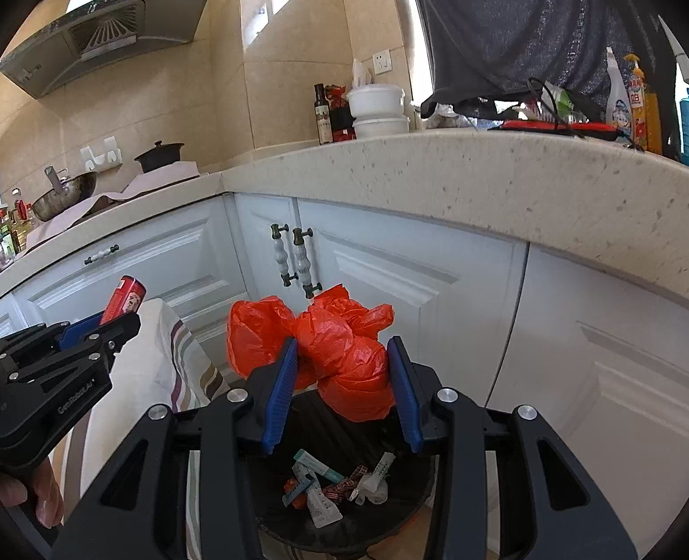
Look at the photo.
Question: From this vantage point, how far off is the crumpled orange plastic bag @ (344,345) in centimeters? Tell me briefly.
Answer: The crumpled orange plastic bag @ (344,345) appears at a camera distance of 11.5 cm.

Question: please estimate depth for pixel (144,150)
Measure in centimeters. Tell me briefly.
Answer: Pixel (144,150) has a depth from the camera of 86.8 cm.

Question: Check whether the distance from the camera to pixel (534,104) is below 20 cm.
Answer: No

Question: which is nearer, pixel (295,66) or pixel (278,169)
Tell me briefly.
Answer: Of the two, pixel (295,66) and pixel (278,169), the one nearest the camera is pixel (278,169).

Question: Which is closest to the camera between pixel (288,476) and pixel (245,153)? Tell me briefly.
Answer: The nearer to the camera, of pixel (288,476) and pixel (245,153), is pixel (288,476).

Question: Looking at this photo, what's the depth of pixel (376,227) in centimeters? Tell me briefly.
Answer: The camera sees pixel (376,227) at a depth of 28.2 cm.

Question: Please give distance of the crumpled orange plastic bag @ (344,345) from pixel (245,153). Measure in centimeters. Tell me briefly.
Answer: Going straight from the crumpled orange plastic bag @ (344,345) to pixel (245,153) covers 90.3 cm.

